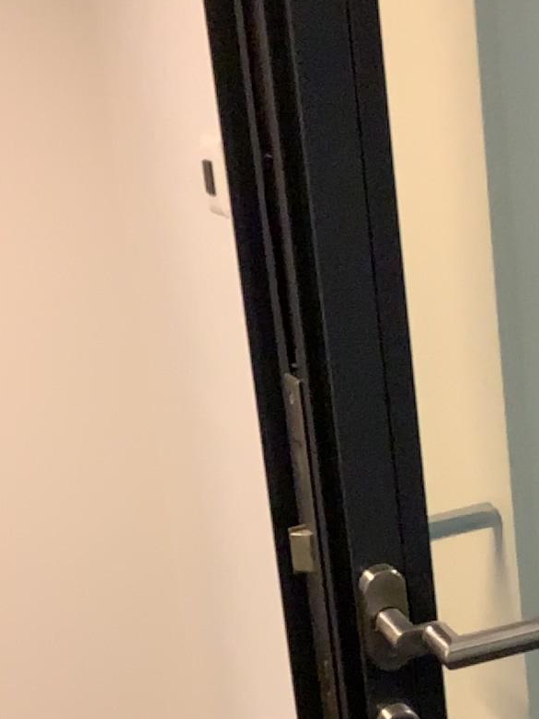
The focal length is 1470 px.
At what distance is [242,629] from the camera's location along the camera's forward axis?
6.61ft

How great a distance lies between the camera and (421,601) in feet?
3.12

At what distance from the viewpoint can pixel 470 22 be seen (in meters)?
1.04

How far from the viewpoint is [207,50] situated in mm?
949

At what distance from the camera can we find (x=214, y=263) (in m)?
2.02

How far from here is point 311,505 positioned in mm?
946

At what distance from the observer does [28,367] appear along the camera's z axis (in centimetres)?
242

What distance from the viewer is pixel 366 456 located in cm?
94
